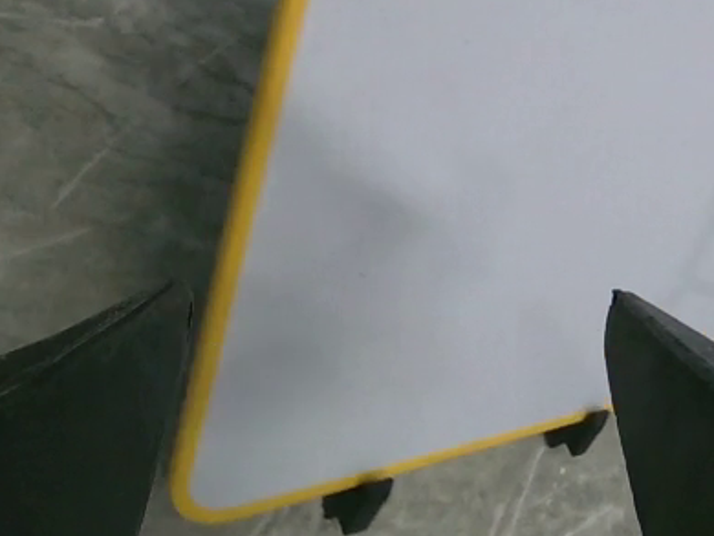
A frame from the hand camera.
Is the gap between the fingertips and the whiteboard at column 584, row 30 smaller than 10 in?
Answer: Yes.
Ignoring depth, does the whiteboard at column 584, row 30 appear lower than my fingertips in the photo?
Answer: No.
